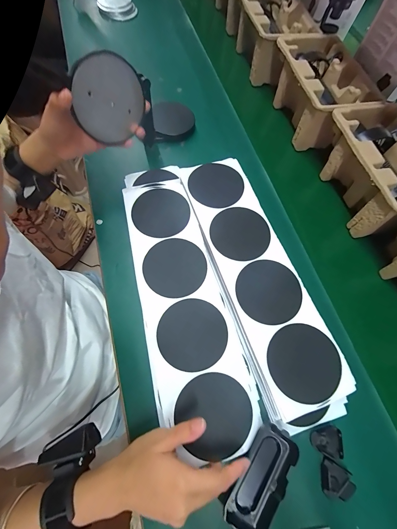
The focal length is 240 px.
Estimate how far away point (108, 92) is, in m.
0.31
